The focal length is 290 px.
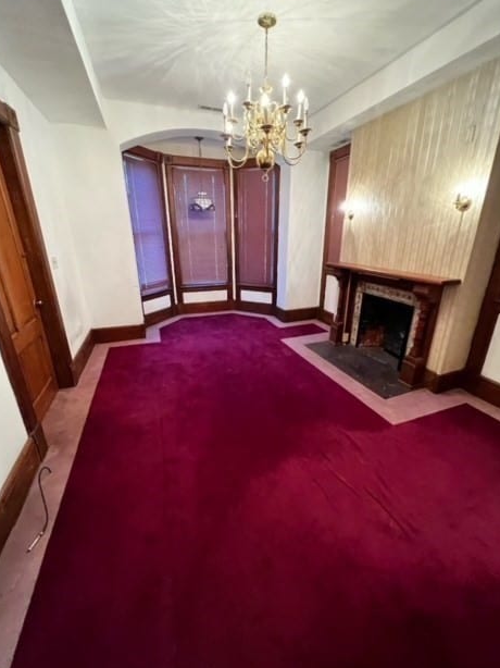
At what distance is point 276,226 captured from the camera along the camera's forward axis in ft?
15.8

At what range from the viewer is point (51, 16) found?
1.57m

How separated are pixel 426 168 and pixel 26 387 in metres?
3.75

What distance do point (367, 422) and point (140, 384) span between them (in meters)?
2.23

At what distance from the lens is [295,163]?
405 centimetres

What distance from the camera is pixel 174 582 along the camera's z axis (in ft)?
4.36

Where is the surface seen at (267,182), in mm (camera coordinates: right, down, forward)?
(303, -2556, 4769)

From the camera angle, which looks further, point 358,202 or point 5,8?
point 358,202

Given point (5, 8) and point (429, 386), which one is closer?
point (5, 8)

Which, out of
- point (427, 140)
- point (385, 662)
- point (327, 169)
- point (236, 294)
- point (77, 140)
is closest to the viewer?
point (385, 662)

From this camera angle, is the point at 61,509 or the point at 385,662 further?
the point at 61,509

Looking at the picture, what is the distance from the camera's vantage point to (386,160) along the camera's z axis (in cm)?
306

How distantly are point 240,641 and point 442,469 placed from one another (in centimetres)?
161

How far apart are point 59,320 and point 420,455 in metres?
3.32

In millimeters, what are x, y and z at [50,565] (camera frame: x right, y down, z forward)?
(-959, 1109, 1387)

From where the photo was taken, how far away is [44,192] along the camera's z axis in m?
2.81

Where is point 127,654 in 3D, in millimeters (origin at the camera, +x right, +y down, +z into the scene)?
(-464, 1214, 1100)

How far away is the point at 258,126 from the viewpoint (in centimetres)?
216

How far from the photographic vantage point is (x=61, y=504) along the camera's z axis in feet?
5.58

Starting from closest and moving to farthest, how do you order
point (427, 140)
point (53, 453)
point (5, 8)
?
point (5, 8)
point (53, 453)
point (427, 140)

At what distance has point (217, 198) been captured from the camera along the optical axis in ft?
16.4

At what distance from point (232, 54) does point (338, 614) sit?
3859 mm

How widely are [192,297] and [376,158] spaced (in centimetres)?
360
